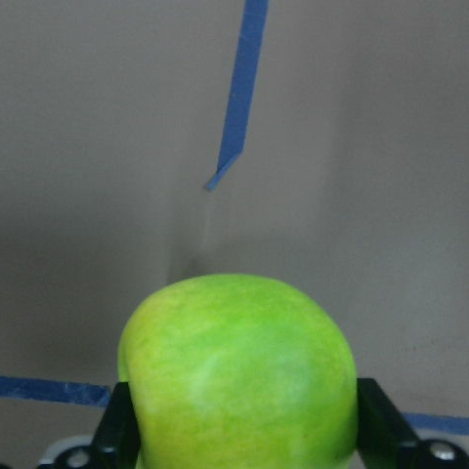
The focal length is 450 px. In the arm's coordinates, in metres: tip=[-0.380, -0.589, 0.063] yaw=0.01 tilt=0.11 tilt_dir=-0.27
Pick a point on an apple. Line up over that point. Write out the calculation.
Apple: at (237, 375)
Going straight down, the gripper lands at: (243, 398)
Gap right in the image ≈ -0.005 m
Gap up in the image ≈ 0.017 m
Image right, in the arm's axes = (cos(yaw), sin(yaw)) = (cos(0.01), sin(0.01)) = (1.000, 0.010)
Image up, in the arm's axes = (-sin(yaw), cos(yaw)) = (-0.010, 1.000)
Move = gap right × image right + gap up × image up = -0.005 × (1.000, 0.010) + 0.017 × (-0.010, 1.000) = (-0.005, 0.017) m
Target = tip + move = (-0.380, -0.589) + (-0.005, 0.017) = (-0.385, -0.572) m
Length of the move = √((-0.005)² + 0.017²) = 0.018 m
Lined up before moving (within 0.02 m)? 0.018 < 0.02, so yes
